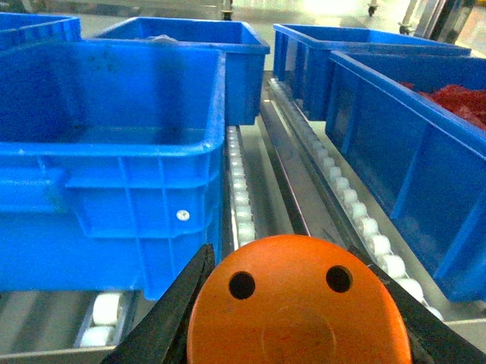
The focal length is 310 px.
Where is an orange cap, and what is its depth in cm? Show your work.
Pixel: (291, 299)
Edges: (197, 299), (392, 299)
Size in the image = 392 - 197 = 195 px
Actual size ≈ 4.3 cm
Distance = focal length · actual size / size in the image = 310 · 4.3 / 195 = 6.8 cm
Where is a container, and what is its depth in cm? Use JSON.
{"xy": [112, 125], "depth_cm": 61.4}
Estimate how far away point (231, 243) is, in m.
0.401
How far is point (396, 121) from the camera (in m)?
0.398
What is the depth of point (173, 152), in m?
0.202
